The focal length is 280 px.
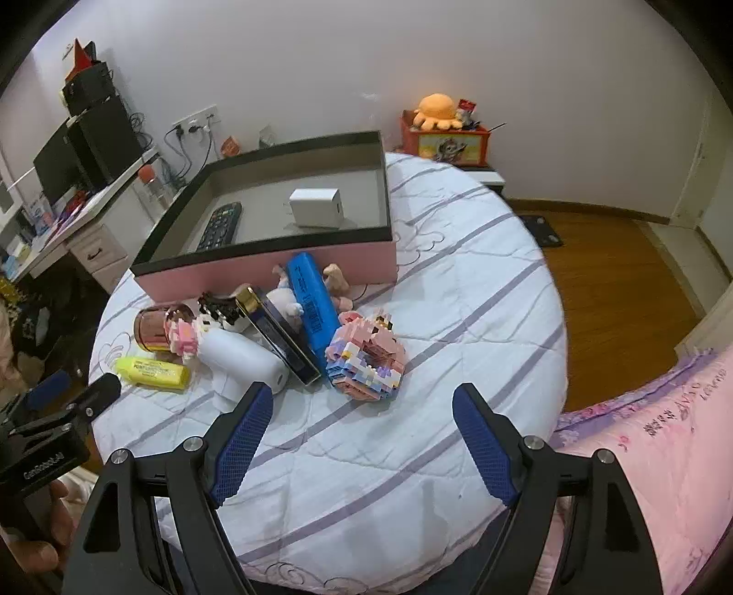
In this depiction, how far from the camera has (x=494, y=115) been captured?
95.3 cm

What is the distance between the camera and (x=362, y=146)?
0.350m

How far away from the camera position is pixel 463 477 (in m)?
0.148

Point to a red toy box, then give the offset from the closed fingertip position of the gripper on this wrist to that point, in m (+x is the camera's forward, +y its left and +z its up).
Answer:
[451, 144], offset (0.765, -0.342, 0.681)

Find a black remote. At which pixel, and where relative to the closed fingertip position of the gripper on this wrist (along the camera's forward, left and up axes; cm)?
(220, 226), offset (17.7, 17.5, 14.4)

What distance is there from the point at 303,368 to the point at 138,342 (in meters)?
0.173

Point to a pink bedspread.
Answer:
(664, 435)

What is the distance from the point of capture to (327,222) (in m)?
0.287

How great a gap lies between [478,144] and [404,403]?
1089 millimetres

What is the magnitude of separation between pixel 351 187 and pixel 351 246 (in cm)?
17.1

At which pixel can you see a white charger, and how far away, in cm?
[316, 208], 27.5 cm

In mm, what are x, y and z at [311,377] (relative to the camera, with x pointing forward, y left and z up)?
(191, 35, -44)

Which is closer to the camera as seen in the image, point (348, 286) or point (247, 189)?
point (348, 286)

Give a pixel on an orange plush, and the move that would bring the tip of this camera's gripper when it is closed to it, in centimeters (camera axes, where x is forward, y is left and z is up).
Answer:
[438,110], offset (68.8, -28.2, 79.0)

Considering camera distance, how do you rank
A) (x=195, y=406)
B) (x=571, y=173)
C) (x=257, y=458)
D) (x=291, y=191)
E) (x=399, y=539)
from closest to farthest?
(x=399, y=539)
(x=257, y=458)
(x=195, y=406)
(x=291, y=191)
(x=571, y=173)

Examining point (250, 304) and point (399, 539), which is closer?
point (399, 539)

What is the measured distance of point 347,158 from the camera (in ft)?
1.192

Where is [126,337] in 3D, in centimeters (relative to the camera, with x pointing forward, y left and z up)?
(24.7, 27.7, -2.7)

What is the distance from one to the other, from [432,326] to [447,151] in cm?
99.0

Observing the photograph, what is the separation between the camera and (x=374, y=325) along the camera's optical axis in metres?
0.183

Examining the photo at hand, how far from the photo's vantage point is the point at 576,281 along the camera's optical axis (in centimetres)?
108.0

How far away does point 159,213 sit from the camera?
94.7cm
